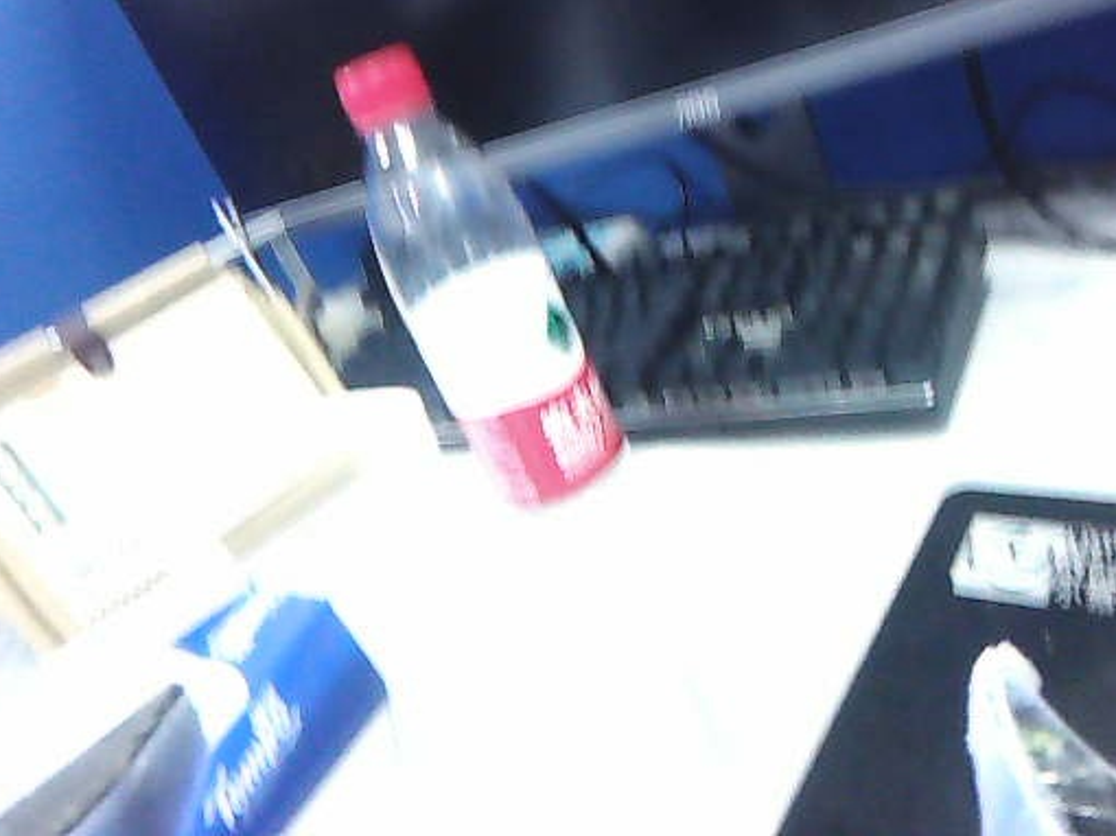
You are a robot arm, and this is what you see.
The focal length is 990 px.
[request] How should the red-capped bottle near (x=473, y=287) be displaced, using the camera's left/right, up/down and forward/back directions, so that it sits where the keyboard near (x=819, y=316) is? Report lengths in millimetres. A rough figure will do.
[reply] Right: 147 mm, then down: 12 mm, then forward: 83 mm
[request] Does the red-capped bottle span less than 40 mm in width?
[reply] No
